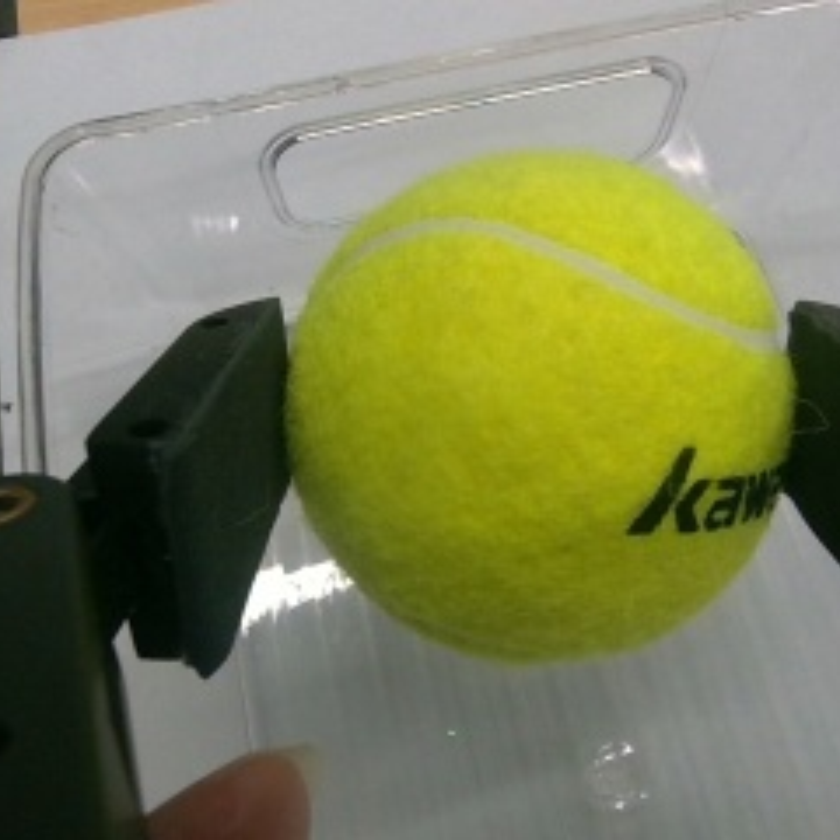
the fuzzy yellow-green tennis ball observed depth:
6.6 centimeters
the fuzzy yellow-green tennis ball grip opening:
5.4 centimeters
